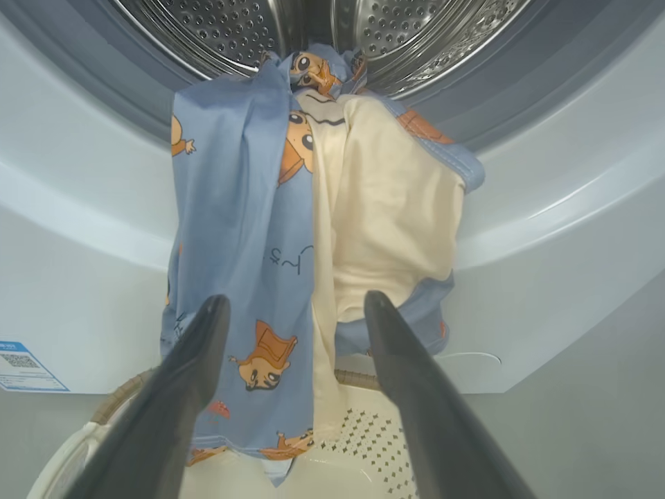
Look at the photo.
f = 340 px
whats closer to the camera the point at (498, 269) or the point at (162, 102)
point at (162, 102)
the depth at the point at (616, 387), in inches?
19.3
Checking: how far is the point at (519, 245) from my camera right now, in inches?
9.1
